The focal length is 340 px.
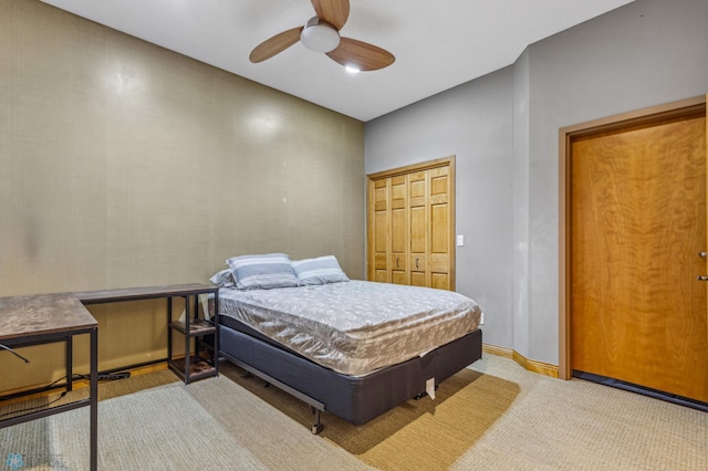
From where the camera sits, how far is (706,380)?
237 centimetres

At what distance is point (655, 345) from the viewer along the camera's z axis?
2.60m

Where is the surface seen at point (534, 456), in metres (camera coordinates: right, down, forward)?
(0.98, 1.20, 1.86)

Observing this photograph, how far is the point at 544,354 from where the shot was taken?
119 inches

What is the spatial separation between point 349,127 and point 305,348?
356cm

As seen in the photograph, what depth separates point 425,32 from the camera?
295cm

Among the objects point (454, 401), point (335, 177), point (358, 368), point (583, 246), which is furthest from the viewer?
point (335, 177)

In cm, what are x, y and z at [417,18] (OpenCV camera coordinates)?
(51, -176, 277)

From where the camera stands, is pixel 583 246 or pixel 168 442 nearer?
pixel 168 442

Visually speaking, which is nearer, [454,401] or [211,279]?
[454,401]

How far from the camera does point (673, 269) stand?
2531 mm

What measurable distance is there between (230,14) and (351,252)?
3.08 meters

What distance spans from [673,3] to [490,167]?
1.73 metres

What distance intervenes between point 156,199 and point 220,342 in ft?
4.69

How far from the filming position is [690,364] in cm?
244

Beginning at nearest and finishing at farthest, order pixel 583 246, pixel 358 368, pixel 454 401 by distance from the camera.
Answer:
pixel 358 368 → pixel 454 401 → pixel 583 246

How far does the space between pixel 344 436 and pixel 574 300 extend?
2306mm

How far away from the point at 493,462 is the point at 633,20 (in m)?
3.26

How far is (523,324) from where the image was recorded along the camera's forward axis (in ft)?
10.6

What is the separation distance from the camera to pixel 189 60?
3391mm

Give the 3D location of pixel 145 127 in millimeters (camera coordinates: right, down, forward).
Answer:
(-1887, -976, 3102)

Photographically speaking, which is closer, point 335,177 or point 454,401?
point 454,401

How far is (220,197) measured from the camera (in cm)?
358
